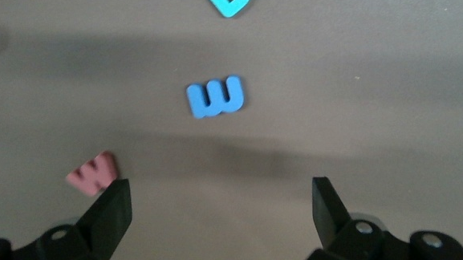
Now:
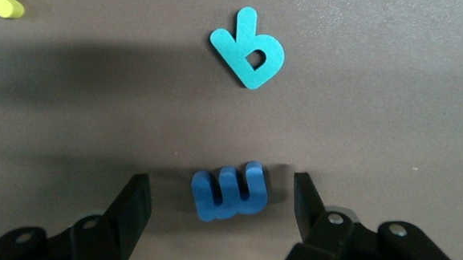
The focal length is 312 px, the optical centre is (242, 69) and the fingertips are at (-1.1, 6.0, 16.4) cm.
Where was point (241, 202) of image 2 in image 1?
[224, 103]
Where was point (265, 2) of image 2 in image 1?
out of view
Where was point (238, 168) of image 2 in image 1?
[222, 79]
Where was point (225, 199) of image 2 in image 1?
[213, 101]
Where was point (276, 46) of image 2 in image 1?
out of view
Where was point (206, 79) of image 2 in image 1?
[195, 10]
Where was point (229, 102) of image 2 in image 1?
[212, 28]
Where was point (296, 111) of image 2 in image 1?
[263, 33]
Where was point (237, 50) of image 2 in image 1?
out of view
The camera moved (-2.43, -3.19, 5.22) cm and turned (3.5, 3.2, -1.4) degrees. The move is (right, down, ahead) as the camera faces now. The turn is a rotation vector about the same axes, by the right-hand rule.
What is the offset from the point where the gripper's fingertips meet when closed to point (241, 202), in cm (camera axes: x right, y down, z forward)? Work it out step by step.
In image 1: (224, 103)
Lens distortion: small
With the camera's turn undone = (224, 103) rotated by (-3.5, -3.2, 1.4) degrees = (205, 122)
Disparity in y = 122 − 202 = -80 px
Pixels from centre = 122 − 69 = 53 px
Depth = (focal length × move down − pixels from centre × move ahead) ÷ disparity = (312 × (-3.19) − 53 × 5.22) ÷ (-80) = (-995.28 − 276.66) ÷ (-80) = -1271.94 ÷ (-80) = 15.9 cm
Right of the camera = (x − centre x) × depth ÷ focal length = (241 − 242) × 15.9 ÷ 312 = -0.1 cm
Down from the camera = (y − centre y) × depth ÷ focal length = (202 − 69) × 15.9 ÷ 312 = 6.8 cm
From the fingertips = (right, down, depth) − fingertips = (-0.1, 6.8, 15.9) − (-1.1, 6.0, 16.4) = (1.0, 0.8, -0.5) cm
Between the fingers? yes
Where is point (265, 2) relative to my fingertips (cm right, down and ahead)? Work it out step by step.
In image 1: out of view, so can't triangulate
Depth ≈ 15.2 cm
Right of the camera = (x − centre x) × depth ÷ focal length = (265 − 242) × 15.2 ÷ 312 = 1.1 cm
Down from the camera = (y − centre y) × depth ÷ focal length = (2 − 69) × 15.2 ÷ 312 = -3.3 cm
From the fingertips = (right, down, depth) − fingertips = (1.1, -3.3, 15.2) − (-1.1, 6.0, 16.4) = (2.2, -9.3, -1.2) cm
Between the fingers? no
